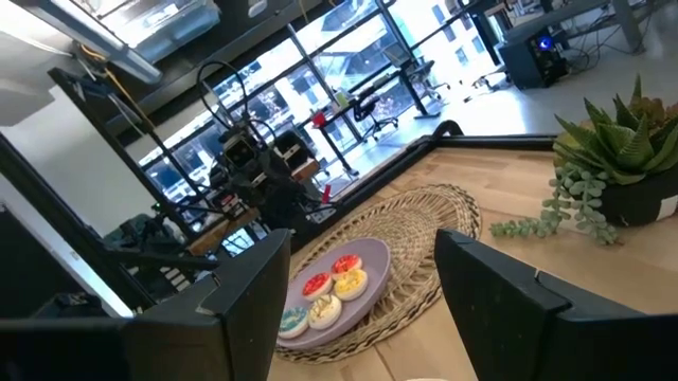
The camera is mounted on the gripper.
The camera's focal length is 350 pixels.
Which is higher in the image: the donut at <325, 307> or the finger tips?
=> The finger tips
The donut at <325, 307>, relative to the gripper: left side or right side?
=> Left
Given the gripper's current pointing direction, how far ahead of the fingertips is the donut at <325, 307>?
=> ~26 centimeters
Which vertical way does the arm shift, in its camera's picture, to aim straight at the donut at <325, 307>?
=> Down
